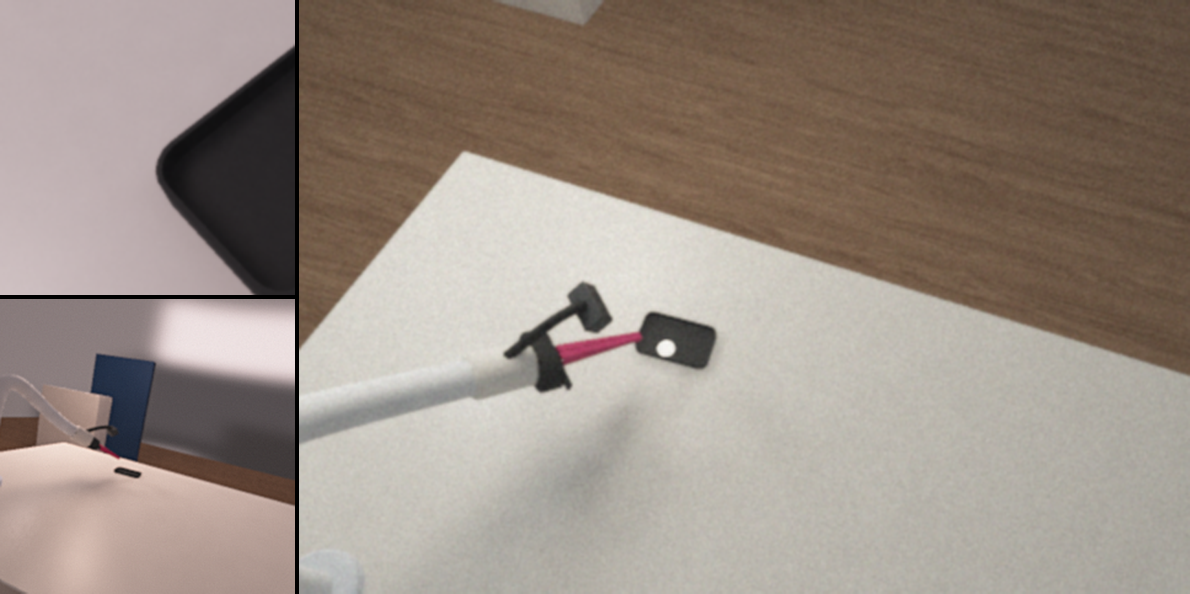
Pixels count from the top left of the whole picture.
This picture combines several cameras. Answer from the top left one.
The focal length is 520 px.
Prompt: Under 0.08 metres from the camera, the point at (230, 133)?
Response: no

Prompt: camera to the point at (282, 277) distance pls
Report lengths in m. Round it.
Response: 0.15 metres

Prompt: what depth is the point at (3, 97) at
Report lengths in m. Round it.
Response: 0.22 metres

